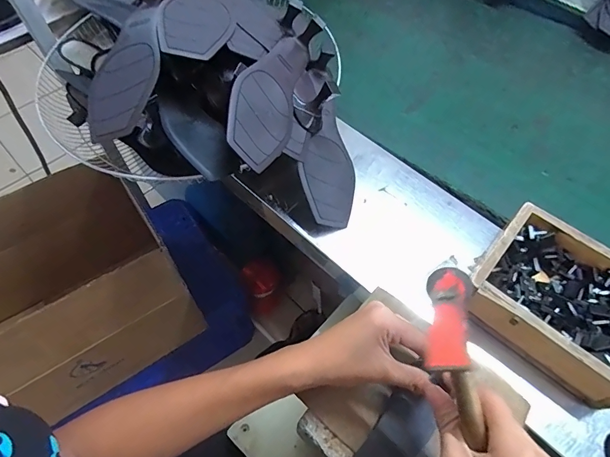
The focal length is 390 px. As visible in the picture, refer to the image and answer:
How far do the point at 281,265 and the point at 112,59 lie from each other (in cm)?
79.5

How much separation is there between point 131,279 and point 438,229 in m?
0.49

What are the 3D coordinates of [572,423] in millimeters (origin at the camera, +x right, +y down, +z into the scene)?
(301, 220, 443)

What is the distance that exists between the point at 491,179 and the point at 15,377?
2.695 ft

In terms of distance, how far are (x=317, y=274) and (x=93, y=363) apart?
0.64 metres

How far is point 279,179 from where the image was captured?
594 millimetres

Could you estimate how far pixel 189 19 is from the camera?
0.45 m

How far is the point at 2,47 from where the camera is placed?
691mm

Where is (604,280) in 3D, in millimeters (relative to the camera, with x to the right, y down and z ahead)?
(343, 60, 450)

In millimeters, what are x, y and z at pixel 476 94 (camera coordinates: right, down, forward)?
(316, -246, 724)

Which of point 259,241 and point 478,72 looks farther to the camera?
point 259,241

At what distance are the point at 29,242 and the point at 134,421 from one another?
621mm

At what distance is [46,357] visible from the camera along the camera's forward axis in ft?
2.14

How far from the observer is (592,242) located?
454 mm

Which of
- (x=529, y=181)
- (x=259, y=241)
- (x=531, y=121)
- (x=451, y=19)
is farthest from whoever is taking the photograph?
(x=259, y=241)

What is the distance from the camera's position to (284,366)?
0.36 metres

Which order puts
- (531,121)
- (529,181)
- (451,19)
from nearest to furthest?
1. (529,181)
2. (531,121)
3. (451,19)

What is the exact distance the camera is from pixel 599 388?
389mm

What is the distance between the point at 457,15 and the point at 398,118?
15.89 inches

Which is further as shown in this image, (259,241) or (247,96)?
(259,241)

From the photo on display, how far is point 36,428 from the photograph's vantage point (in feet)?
1.03

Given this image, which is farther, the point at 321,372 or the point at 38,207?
the point at 38,207

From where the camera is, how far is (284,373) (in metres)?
0.35
